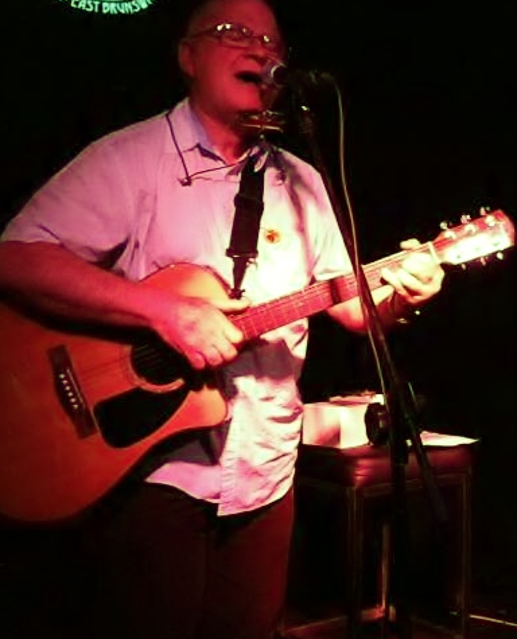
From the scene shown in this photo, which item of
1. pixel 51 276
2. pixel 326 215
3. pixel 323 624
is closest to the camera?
pixel 51 276

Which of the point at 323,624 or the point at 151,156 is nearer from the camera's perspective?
the point at 151,156

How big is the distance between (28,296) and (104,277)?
0.20m

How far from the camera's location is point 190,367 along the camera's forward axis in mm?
1779

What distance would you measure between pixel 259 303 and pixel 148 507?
0.54m

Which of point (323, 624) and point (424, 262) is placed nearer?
point (424, 262)

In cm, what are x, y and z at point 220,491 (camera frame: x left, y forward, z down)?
(9, 175, 39)

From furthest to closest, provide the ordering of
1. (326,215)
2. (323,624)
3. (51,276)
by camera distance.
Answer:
(323,624), (326,215), (51,276)

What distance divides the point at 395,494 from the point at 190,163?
3.09 feet

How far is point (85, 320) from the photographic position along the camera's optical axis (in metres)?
1.81

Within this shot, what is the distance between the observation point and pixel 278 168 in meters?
2.00

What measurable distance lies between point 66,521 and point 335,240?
986mm

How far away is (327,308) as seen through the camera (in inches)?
77.1

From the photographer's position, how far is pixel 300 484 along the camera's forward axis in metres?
2.51

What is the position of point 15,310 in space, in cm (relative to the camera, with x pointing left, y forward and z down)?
(59, 187, -2)

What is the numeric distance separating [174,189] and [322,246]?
0.45 meters

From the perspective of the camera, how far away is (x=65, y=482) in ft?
5.77

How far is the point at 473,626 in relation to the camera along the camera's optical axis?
326 centimetres

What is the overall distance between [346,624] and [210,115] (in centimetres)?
157

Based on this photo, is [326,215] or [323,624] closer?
[326,215]

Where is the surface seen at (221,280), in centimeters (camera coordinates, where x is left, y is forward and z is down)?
(9, 181, -9)

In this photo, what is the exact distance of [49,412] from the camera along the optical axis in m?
1.81

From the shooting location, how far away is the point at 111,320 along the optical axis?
1.77 m
